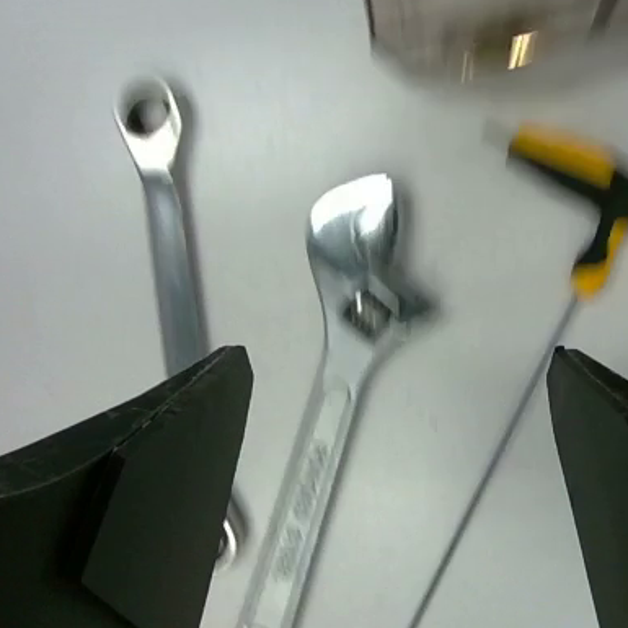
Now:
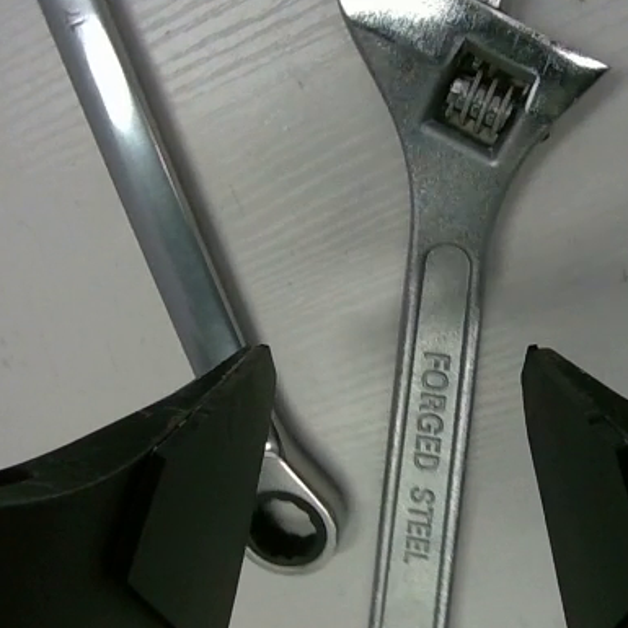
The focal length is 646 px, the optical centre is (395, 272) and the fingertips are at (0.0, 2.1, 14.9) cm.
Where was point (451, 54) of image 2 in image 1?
[359, 282]
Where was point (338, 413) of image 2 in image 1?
[251, 470]
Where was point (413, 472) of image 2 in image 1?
[292, 517]
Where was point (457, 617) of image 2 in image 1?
[300, 626]
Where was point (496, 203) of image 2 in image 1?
[371, 372]
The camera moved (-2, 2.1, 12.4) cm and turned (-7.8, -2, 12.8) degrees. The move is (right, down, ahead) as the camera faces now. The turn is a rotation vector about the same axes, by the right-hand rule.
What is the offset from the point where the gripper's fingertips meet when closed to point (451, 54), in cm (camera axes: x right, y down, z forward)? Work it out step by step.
In image 1: (359, 282)
Lens distortion: small
Without the rotation = (359, 282) rotated by (7.8, 2, -12.8) degrees = (375, 200)
Parallax in y = 200 - 54 = 146 px
Pixels from centre = 200 - 272 = -72 px
Depth = (focal length * move down - pixels from centre * move ahead) / parallax = (646 * 2.1 - (-72) * 12.4) / 146 = (1356.6 - (-892.8)) / 146 = 2249.4 / 146 = 15.4 cm
Right of the camera = (x - centre x) * depth / focal length = (451 - 395) * 15.4 / 646 = 1.3 cm
Down from the camera = (y - centre y) * depth / focal length = (54 - 272) * 15.4 / 646 = -5.2 cm
Offset = (right, down, depth) - fingertips = (1.3, -5.2, 15.4) - (0.0, 2.1, 14.9) = (1.3, -7.3, 0.5) cm
Between the fingers? no
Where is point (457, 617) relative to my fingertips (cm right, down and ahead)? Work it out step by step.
In image 1: (300, 626)
Lens distortion: small
Without the rotation = (300, 626) rotated by (7.8, 2, -12.8) degrees = (394, 528)
Parallax in y = 528 - 617 = -89 px
Pixels from centre = 528 - 272 = 256 px
Depth = (focal length * move down - pixels from centre * move ahead) / parallax = (646 * 2.1 - 256 * 12.4) / (-89) = (1356.6 - 3174.4) / (-89) = -1817.8 / (-89) = 20.4 cm
Right of the camera ~ 2.0 cm
Down from the camera ~ 11.1 cm
Offset = (right, down, depth) - fingertips = (2.0, 11.1, 20.4) - (0.0, 2.1, 14.9) = (2.0, 9.0, 5.5) cm
Between the fingers? no
